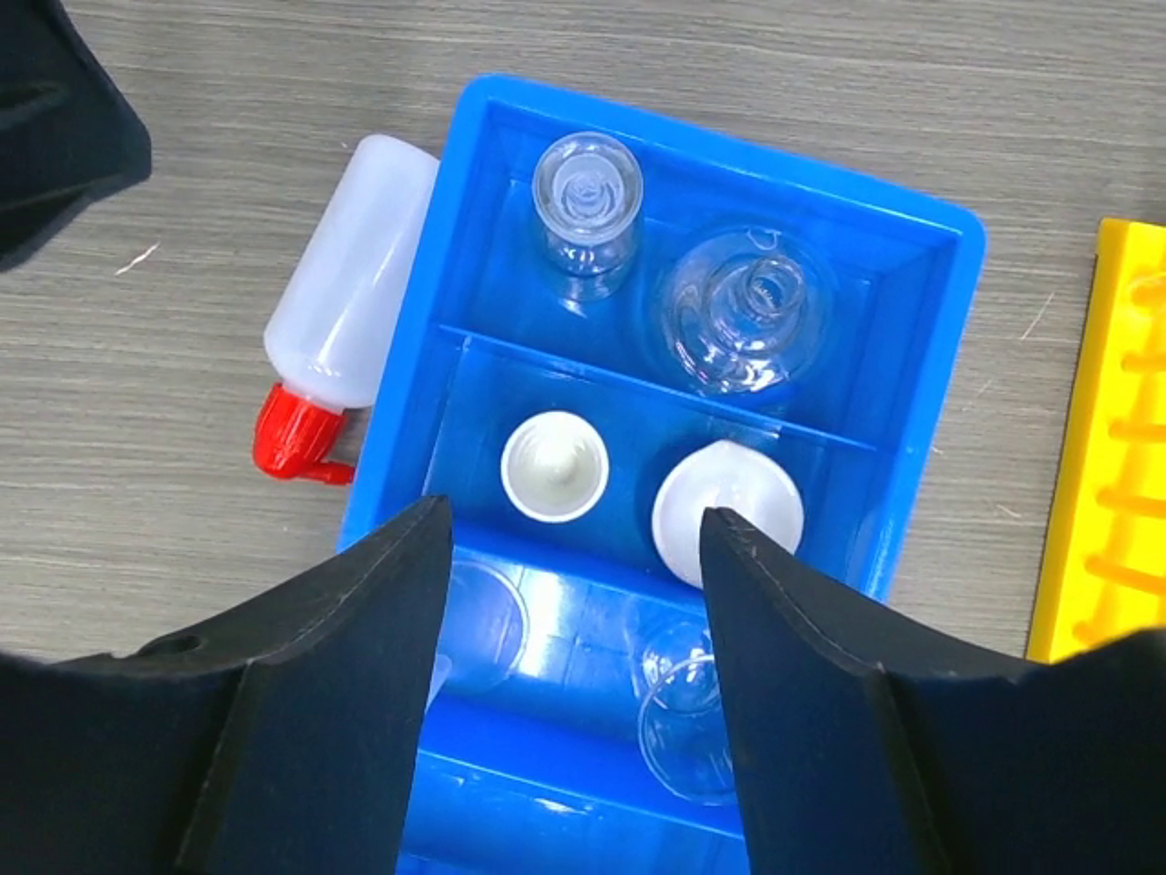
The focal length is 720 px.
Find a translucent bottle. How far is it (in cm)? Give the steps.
Location: (742, 305)
Endpoints: (664, 333), (829, 287)
Size in pixels = sqrt((829 - 664)^2 + (333 - 287)^2) = 171 px
Physical size: about 6.8 cm
Distance = focal length * physical size / size in pixels = 720 * 6.8 / 171 = 28.6 cm
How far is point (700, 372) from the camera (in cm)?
29.3
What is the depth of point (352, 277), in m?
0.288
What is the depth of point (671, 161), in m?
0.264
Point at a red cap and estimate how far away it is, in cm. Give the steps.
Location: (297, 432)
Endpoints: (290, 478), (325, 408)
Size in pixels = sqrt((325 - 290)^2 + (478 - 408)^2) = 78 px
Physical size: about 3.5 cm
Distance = focal length * physical size / size in pixels = 720 * 3.5 / 78 = 32.3 cm
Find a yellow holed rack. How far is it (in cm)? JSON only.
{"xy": [1103, 573], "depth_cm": 32.2}
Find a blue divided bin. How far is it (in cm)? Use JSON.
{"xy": [536, 782], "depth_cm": 28.3}
